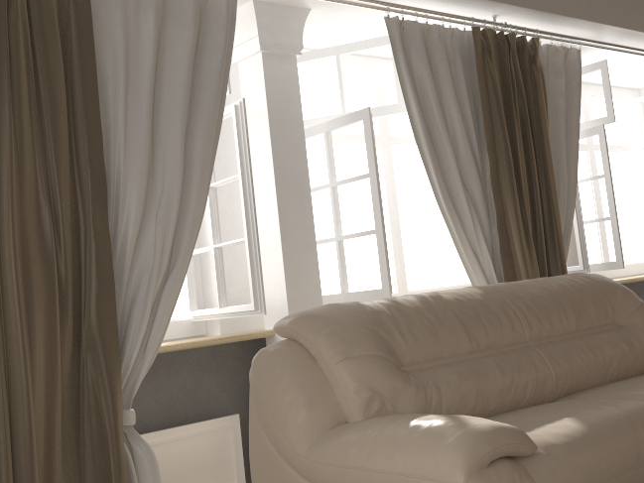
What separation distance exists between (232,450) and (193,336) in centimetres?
57

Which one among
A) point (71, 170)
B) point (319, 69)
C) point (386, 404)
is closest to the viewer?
point (386, 404)

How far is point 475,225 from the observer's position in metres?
4.30

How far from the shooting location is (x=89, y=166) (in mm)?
3052

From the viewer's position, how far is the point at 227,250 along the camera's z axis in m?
4.28

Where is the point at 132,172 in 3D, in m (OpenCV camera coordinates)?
(-0.68, -0.25, 3.22)

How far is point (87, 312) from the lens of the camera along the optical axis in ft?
9.89

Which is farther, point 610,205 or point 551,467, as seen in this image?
point 610,205

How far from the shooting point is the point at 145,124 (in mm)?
3250

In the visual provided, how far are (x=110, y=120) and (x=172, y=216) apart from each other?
407mm

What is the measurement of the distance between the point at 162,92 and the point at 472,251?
5.67 ft

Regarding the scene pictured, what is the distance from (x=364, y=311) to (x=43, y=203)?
111cm

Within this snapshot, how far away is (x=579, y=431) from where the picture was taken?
2.52 m

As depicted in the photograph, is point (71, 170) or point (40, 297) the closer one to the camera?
point (40, 297)

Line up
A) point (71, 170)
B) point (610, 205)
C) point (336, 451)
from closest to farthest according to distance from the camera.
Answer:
point (336, 451)
point (71, 170)
point (610, 205)

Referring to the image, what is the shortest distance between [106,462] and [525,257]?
2228mm

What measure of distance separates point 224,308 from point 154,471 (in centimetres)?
93

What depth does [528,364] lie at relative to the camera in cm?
314

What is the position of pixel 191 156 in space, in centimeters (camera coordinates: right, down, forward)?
(-50, -33, 341)

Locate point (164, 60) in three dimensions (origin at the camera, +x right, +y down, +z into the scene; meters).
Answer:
(-0.60, -0.69, 3.39)

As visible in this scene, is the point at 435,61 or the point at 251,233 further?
the point at 435,61

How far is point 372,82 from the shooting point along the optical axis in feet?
16.9

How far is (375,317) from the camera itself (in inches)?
116
